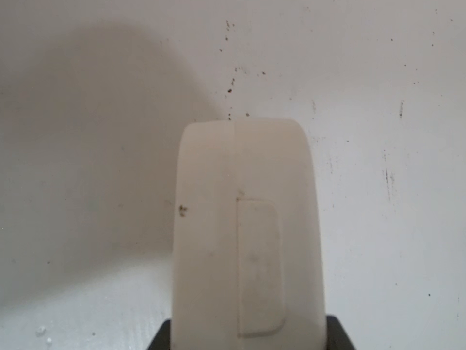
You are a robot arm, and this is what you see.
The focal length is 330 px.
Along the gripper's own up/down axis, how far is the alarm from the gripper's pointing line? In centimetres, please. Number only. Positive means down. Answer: -2.8
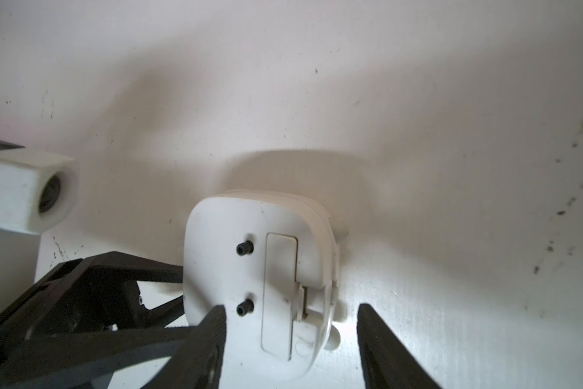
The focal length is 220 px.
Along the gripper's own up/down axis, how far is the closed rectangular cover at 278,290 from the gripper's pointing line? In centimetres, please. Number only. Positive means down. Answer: -0.4
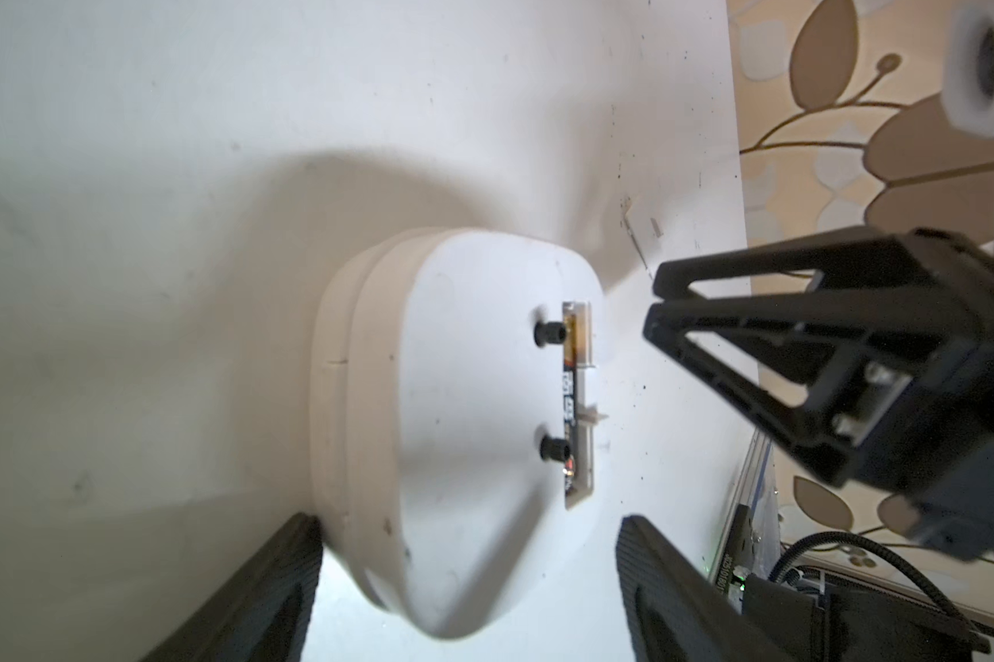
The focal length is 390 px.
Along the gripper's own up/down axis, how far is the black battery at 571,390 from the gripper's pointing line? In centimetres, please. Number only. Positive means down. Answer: -0.6
